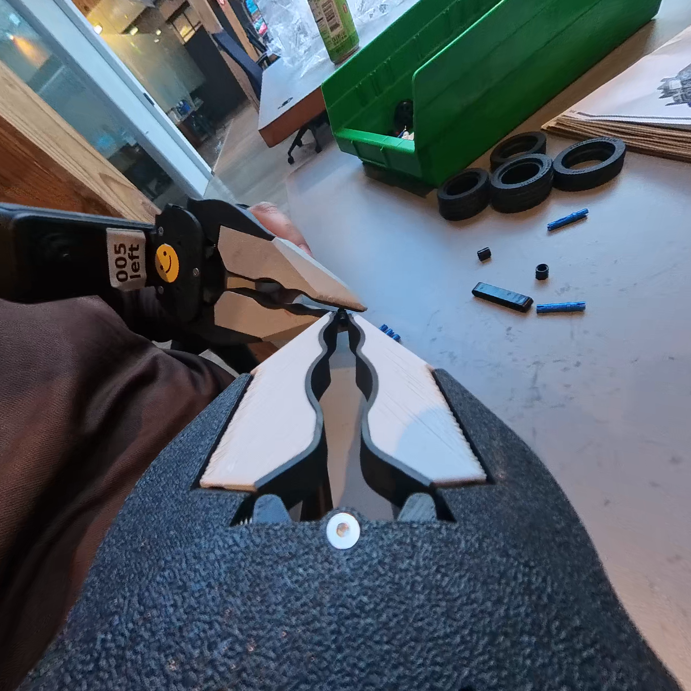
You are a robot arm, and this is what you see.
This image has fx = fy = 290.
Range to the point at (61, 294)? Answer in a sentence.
In camera coordinates, the point at (61, 294) has a depth of 6.0 inches.
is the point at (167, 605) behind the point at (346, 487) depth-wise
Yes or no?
no
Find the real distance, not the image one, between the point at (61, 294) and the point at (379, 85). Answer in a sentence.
The straight-line distance between the point at (61, 294) and the point at (379, 85) is 17.3 inches.
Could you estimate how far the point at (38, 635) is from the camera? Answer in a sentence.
Measured from the camera, the point at (38, 635) is 5.8 inches away.
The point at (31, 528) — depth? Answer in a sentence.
The distance from the camera to the point at (31, 528) is 6.3 inches.
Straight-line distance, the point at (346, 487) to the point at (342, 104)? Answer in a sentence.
Going straight from the point at (346, 487) to the point at (342, 104) covers 17.9 inches.
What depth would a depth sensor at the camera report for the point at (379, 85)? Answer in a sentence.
The scene depth at the point at (379, 85) is 15.2 inches.
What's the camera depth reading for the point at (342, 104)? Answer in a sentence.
Seen from the camera, the point at (342, 104) lies at a depth of 15.1 inches.
